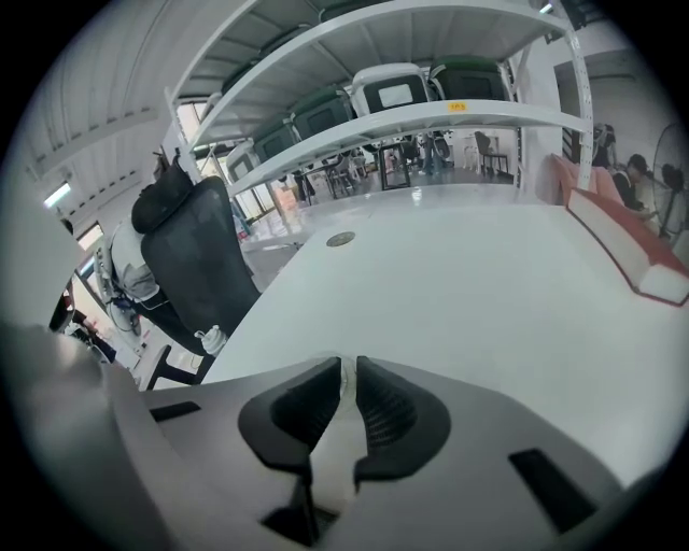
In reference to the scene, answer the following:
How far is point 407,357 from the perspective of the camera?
0.807 ft

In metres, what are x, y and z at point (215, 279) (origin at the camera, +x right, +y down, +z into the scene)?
(-0.486, 0.006, 0.522)

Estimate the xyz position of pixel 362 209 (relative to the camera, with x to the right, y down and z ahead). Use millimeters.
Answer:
(109, -440, 1005)

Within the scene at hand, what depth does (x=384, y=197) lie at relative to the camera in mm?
1096

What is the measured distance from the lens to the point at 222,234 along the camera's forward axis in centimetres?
48.8

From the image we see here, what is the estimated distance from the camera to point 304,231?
97.1 centimetres

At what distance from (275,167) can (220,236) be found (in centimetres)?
44.8

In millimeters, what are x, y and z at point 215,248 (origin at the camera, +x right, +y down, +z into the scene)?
(-465, -107, 495)

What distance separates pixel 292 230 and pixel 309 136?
0.584 meters

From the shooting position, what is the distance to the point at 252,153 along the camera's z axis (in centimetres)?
84.2

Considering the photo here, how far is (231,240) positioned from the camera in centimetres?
50.5

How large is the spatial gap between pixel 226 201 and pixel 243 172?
2.526 ft

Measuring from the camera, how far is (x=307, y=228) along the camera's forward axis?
0.995 m

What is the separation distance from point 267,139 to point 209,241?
0.748 meters

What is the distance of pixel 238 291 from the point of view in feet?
1.855

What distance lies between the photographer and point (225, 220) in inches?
18.76
